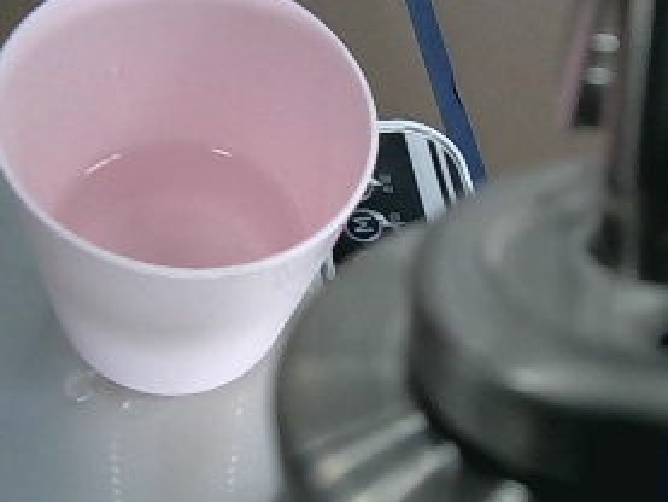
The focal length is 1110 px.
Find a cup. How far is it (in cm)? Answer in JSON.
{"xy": [182, 124], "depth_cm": 27.2}
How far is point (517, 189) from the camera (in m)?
0.141
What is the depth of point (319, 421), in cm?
12.8
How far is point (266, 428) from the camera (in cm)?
28.4
